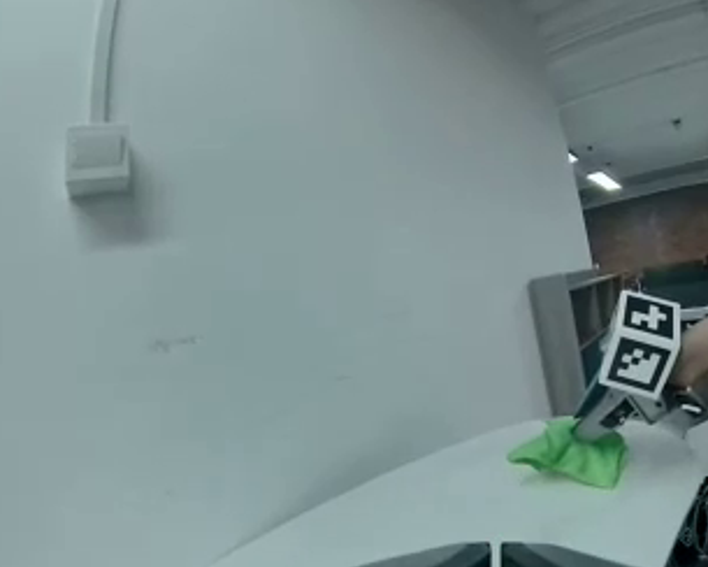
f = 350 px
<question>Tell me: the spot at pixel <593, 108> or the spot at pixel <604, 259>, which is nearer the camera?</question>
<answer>spot at pixel <593, 108></answer>
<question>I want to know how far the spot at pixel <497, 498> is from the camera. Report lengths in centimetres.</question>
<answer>38.1</answer>
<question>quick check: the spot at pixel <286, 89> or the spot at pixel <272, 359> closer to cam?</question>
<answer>spot at pixel <272, 359></answer>
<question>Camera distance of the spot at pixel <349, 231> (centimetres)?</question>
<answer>73.7</answer>
